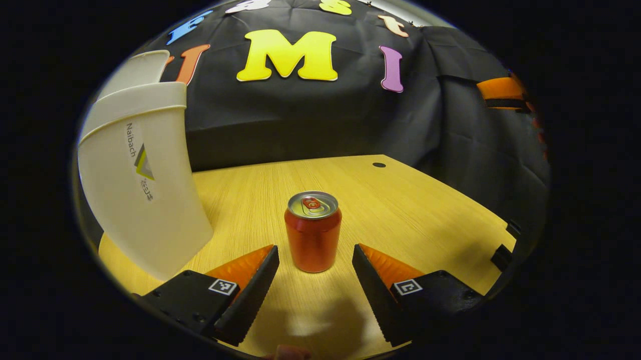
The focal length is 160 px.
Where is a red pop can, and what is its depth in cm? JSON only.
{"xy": [312, 213], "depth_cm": 14.8}
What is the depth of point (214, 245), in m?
0.213
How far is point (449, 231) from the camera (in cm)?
23.5
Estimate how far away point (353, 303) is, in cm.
13.8
